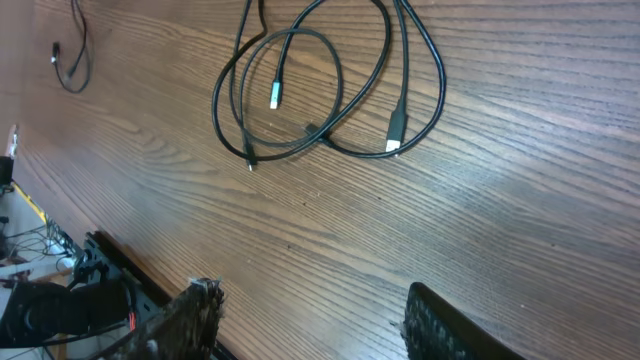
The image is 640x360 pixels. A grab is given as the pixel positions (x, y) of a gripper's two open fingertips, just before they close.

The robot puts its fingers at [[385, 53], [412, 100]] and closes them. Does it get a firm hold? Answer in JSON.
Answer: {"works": false, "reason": "slips"}

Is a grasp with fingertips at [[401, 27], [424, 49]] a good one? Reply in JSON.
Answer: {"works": false, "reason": "misses"}

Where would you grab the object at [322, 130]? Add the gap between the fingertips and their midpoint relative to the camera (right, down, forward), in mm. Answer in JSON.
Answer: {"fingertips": [[325, 103], [346, 133]], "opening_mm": 39, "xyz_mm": [18, -59, 319]}

